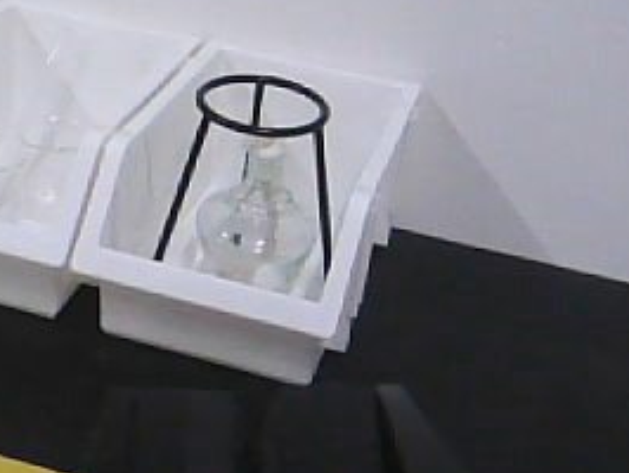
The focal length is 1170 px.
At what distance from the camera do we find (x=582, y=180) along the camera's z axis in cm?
80.0

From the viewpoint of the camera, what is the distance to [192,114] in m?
0.735

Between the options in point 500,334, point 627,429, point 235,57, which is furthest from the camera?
point 235,57

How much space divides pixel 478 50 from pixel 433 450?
69.0 centimetres

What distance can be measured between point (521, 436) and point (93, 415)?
0.235m

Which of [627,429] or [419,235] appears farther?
[419,235]

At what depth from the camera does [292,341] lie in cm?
65.2

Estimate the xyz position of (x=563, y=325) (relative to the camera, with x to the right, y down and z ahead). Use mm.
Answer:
(159, 57, 768)

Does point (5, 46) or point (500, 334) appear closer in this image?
point (500, 334)

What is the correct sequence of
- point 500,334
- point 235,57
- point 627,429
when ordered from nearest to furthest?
point 627,429
point 500,334
point 235,57

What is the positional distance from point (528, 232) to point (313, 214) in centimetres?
18.5

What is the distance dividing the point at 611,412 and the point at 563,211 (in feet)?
0.555

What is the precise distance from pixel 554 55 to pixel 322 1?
0.513ft

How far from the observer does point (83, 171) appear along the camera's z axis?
65.5 centimetres

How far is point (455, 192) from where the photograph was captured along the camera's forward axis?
827 millimetres

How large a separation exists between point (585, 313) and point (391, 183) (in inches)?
6.15

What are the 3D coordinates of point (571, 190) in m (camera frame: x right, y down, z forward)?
(0.174, -0.032, 0.806)

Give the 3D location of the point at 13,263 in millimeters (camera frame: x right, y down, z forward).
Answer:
(-175, 16, 672)

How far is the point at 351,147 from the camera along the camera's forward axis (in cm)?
79.5

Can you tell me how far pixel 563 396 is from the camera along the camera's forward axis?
0.700m

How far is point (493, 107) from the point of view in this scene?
31.13 inches

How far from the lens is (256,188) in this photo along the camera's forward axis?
715mm
